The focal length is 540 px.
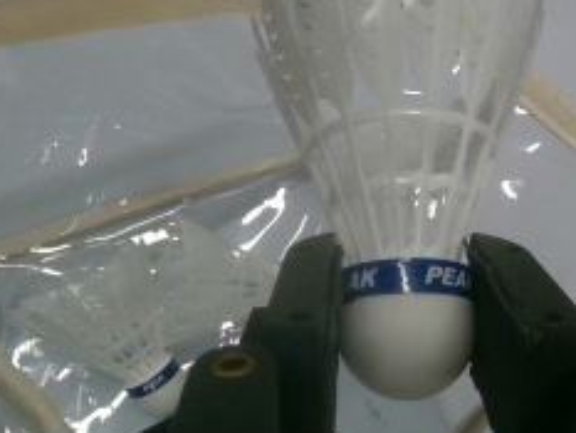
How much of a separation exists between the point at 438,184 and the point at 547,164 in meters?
0.33

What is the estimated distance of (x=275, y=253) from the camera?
0.31 m

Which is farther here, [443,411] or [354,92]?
[443,411]

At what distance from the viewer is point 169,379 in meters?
0.27

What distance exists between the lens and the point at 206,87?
0.35 m

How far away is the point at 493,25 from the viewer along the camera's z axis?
80mm

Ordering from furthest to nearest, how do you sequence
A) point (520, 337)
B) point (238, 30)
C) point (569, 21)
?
1. point (569, 21)
2. point (238, 30)
3. point (520, 337)

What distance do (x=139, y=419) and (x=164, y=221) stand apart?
4.18 inches

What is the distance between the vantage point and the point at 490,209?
34.5cm

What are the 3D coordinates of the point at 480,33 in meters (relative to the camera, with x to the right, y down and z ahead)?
(0.029, -0.028, 0.079)

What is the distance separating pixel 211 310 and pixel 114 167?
4.11 inches

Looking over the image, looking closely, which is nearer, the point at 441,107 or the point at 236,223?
the point at 441,107

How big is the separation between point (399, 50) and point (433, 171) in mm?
18

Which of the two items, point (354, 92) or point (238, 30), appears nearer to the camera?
point (354, 92)

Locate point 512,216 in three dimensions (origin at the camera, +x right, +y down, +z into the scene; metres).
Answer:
(0.151, 0.000, 0.345)

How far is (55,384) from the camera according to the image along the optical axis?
27.6 cm

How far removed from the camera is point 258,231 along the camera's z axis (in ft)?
1.04

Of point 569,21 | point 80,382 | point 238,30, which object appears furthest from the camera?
point 569,21

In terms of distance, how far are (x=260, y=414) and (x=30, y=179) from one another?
0.29 meters

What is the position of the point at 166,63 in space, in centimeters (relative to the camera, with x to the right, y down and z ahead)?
(-7.5, -9.7, 35.8)

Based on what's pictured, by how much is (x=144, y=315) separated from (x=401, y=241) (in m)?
0.22

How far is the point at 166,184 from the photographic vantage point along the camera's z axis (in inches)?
12.70

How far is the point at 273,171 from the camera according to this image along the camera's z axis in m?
0.33
